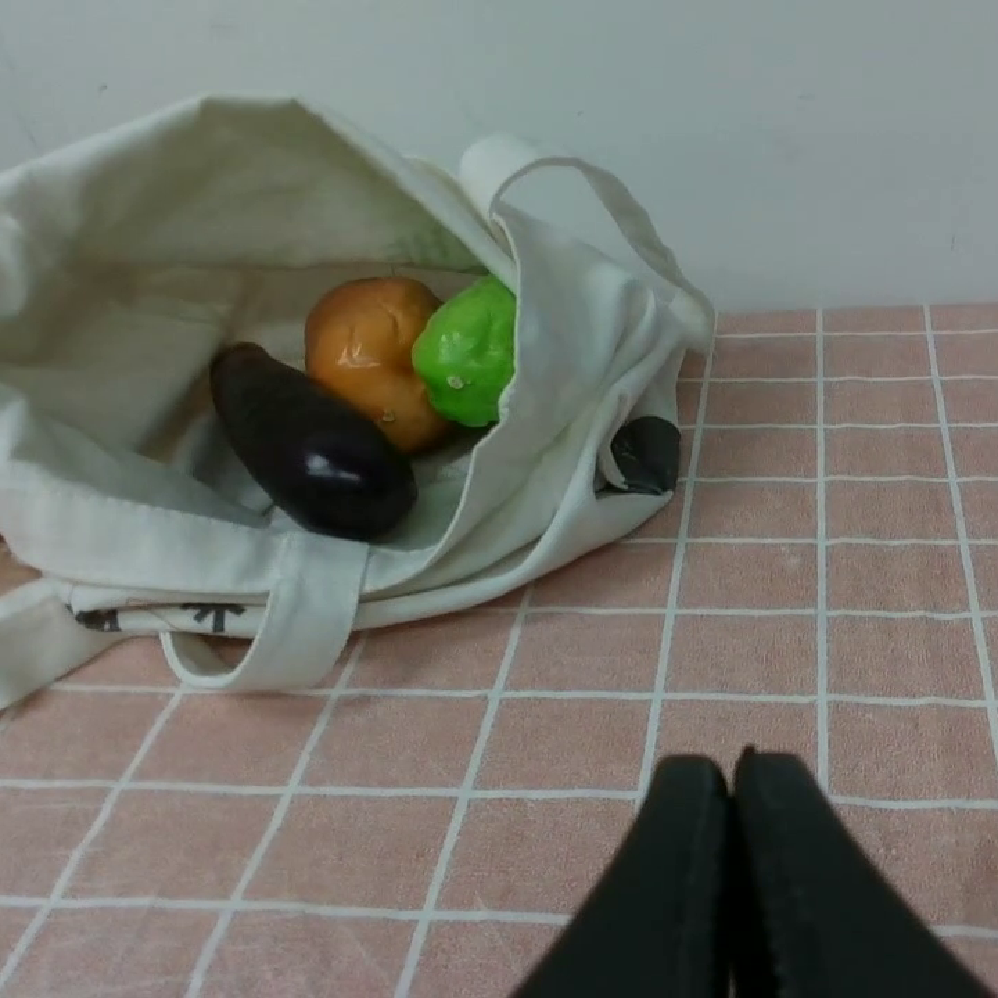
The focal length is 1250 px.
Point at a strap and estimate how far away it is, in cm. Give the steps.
Position in the image: (320, 566)
Endpoints: (203, 688), (369, 552)
Size in pixels = sqrt((369 - 203)^2 + (688 - 552)^2) = 215 px
Actual size: about 6.0 cm
Distance from the camera = focal length * actual size / size in pixels = 1250 * 6.0 / 215 = 34.9 cm
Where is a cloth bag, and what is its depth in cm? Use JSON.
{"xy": [154, 247], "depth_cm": 44.8}
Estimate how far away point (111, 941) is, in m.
0.295
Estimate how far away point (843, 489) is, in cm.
44.8
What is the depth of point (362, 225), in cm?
46.2
